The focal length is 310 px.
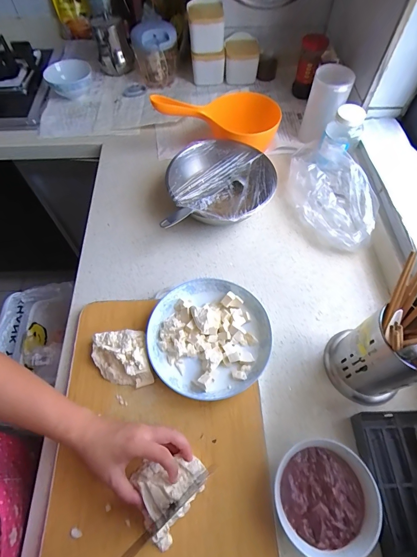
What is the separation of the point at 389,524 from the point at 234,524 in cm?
20.1

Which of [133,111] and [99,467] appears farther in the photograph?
[133,111]

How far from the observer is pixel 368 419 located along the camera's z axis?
45.5 cm

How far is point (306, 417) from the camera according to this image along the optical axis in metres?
0.48

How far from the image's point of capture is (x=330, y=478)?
39.4 centimetres

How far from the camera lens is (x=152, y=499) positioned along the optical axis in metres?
0.37

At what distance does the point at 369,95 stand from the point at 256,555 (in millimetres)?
847

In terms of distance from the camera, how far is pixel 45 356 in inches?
25.05

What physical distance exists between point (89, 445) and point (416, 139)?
83.0 cm

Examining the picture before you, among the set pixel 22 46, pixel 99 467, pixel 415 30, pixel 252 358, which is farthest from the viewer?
pixel 22 46

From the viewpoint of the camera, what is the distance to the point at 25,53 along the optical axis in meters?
0.95

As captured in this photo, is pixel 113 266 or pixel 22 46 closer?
pixel 113 266

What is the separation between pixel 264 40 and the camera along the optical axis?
885 mm

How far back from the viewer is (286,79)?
3.004ft

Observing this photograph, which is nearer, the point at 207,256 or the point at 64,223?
the point at 207,256

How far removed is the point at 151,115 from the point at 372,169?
58.6 cm

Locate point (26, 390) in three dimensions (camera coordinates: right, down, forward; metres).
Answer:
(-0.222, 0.137, 0.376)

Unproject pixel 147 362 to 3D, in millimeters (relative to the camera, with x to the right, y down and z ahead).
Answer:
(-93, 128, 471)

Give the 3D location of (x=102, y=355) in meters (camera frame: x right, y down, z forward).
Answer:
(-0.165, 0.120, 0.481)

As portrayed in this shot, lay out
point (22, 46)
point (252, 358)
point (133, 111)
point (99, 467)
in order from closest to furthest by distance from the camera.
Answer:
point (99, 467), point (252, 358), point (133, 111), point (22, 46)

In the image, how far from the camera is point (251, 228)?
2.129ft

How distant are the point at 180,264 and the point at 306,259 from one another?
25.1 centimetres

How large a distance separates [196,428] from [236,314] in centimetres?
18.4
